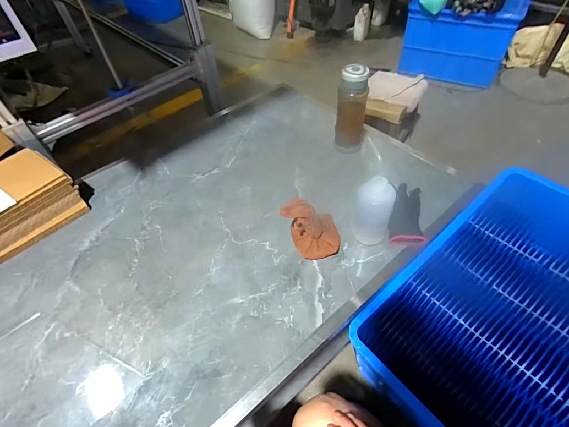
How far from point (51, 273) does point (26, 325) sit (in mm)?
117

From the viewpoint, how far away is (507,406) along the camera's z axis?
571mm

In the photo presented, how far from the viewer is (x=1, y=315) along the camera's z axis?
0.640 meters

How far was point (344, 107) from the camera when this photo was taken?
2.656 ft

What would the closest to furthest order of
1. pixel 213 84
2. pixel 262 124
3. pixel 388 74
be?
pixel 262 124 < pixel 213 84 < pixel 388 74

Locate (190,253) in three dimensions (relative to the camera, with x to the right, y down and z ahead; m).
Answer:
(-0.212, 0.090, 0.702)

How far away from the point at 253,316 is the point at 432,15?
6.900 ft

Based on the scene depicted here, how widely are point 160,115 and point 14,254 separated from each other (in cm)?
143.0

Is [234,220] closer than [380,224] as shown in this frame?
No

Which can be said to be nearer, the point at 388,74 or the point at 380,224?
the point at 380,224

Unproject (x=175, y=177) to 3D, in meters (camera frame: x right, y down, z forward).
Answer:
(-0.311, -0.103, 0.883)

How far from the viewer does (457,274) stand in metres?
0.728

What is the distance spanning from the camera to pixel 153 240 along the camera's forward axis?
2.407 ft

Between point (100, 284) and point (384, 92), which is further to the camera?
point (384, 92)

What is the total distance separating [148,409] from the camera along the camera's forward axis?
0.506 metres

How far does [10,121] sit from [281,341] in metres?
0.940

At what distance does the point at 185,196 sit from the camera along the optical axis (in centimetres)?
82.7

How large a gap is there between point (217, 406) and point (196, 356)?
92 millimetres

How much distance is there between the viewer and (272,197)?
2.620 feet

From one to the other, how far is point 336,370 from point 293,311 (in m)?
0.463

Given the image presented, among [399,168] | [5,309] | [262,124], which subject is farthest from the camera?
[262,124]

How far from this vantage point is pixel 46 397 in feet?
1.736

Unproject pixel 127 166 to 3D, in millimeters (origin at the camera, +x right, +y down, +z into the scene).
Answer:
(-471, -141, 930)
